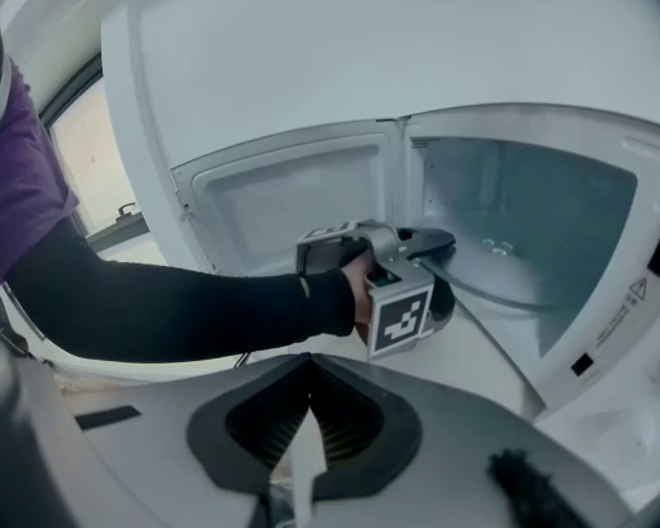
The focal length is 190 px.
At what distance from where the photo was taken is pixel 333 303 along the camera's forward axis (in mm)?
161

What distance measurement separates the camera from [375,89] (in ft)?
1.278

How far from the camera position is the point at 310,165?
0.844 feet

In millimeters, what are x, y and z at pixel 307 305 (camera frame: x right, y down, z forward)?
(-18, 34, 156)

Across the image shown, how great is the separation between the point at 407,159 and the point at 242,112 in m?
0.407

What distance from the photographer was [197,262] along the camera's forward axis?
520 mm

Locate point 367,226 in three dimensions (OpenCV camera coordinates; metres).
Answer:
(0.036, -0.035, 0.180)

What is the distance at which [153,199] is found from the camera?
1.295 feet

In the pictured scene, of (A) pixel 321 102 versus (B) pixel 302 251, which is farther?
(A) pixel 321 102

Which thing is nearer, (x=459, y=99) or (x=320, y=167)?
(x=320, y=167)

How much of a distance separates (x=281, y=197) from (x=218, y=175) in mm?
95

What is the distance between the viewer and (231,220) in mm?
266

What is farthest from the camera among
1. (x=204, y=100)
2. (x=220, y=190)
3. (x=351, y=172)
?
(x=204, y=100)

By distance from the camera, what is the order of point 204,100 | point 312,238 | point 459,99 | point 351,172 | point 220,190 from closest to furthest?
point 312,238, point 220,190, point 351,172, point 204,100, point 459,99

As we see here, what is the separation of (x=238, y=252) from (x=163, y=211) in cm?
35.9

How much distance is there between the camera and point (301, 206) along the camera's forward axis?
0.288 meters

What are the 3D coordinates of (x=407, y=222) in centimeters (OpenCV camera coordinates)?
(14.0, -7.3, 33.5)

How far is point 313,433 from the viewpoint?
0.160m

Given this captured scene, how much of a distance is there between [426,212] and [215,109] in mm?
545

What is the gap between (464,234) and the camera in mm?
330

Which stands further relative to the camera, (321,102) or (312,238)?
(321,102)

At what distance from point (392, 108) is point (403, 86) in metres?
0.074

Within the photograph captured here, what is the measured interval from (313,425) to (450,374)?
0.525 feet
